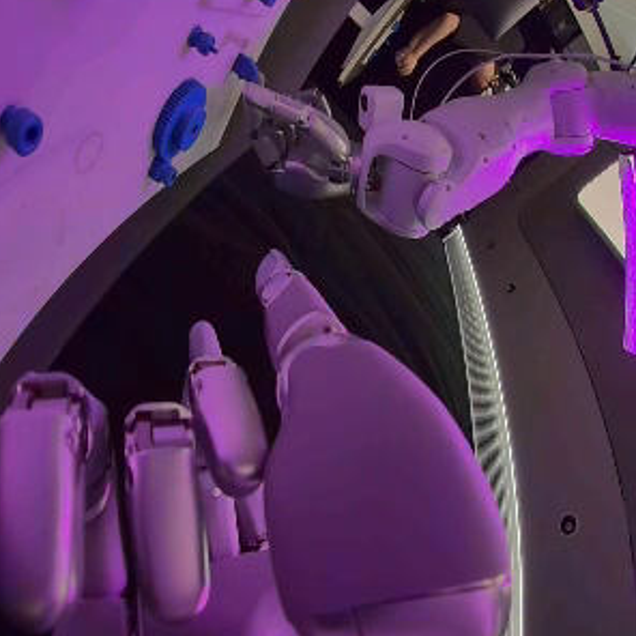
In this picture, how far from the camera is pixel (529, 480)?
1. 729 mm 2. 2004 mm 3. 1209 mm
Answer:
3
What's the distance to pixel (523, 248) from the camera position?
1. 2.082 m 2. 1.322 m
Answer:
1
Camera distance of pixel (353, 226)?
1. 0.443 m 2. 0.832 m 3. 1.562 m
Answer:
3
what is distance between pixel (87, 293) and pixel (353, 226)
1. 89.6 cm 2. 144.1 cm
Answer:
2
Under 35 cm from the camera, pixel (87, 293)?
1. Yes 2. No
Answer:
1
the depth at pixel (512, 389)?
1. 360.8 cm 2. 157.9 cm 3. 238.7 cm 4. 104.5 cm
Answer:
2
